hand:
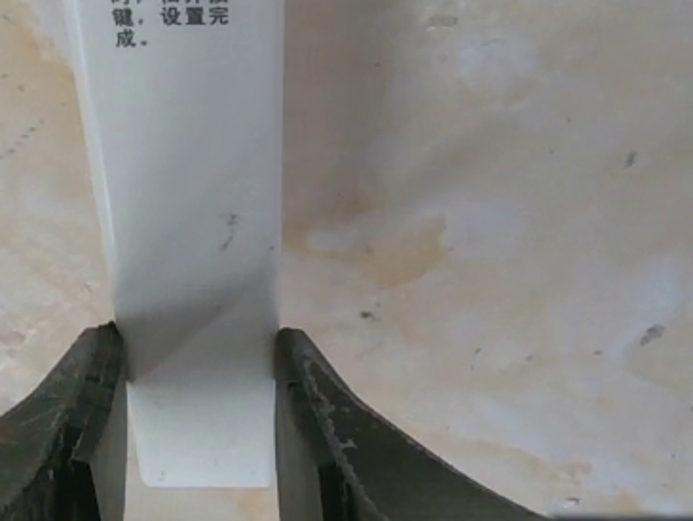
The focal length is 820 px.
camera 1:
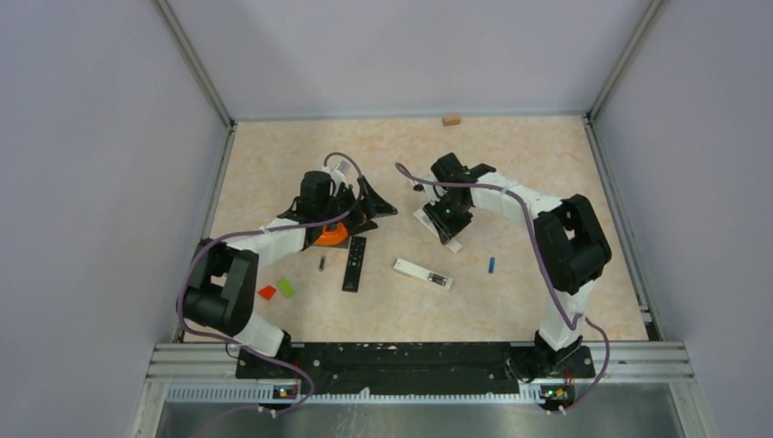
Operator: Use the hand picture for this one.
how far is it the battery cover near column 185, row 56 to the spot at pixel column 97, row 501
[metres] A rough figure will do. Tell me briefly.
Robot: Just about 0.06 meters.
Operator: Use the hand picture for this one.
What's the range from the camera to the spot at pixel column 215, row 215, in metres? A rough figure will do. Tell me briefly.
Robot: Approximately 0.12 meters.
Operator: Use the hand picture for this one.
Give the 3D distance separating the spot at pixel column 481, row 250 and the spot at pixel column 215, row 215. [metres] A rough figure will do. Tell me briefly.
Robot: Straight line: 0.07 meters.
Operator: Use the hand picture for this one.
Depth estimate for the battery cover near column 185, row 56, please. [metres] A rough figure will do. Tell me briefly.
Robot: Somewhere near 0.11 meters.
